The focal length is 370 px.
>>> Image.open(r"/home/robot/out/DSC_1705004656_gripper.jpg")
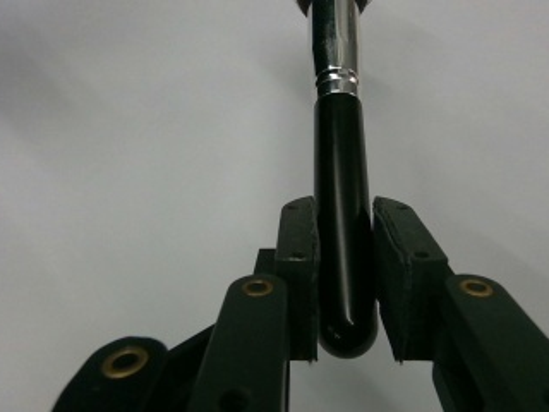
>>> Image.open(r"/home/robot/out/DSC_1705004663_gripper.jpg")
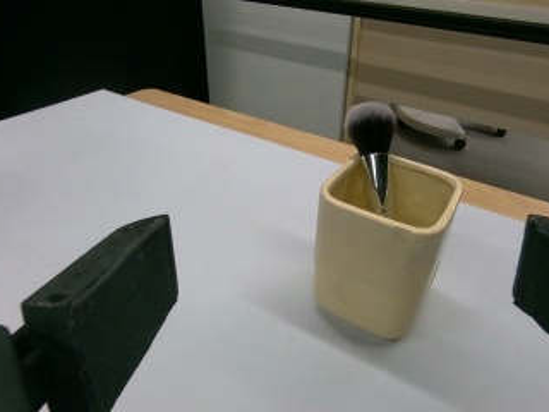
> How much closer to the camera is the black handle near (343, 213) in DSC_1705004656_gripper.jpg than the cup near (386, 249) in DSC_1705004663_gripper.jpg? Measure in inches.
5.1 inches
